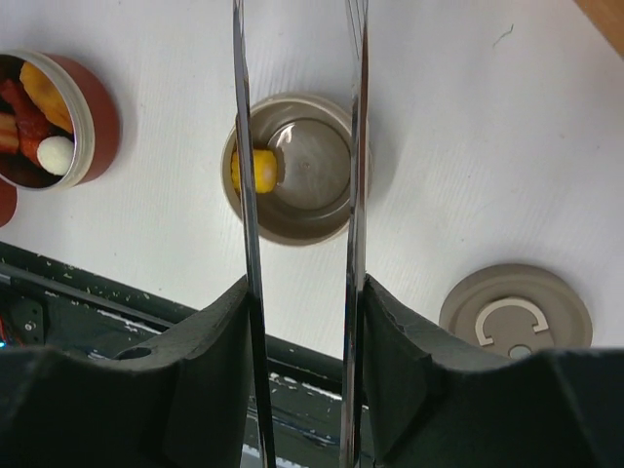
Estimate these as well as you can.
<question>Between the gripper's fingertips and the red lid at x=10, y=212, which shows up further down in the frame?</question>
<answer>the gripper's fingertips</answer>
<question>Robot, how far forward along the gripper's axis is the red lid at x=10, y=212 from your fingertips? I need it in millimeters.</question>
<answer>192</answer>
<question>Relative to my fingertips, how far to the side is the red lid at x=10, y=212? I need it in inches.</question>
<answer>left by 12.6</answer>
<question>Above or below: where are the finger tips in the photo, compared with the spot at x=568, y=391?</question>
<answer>above</answer>
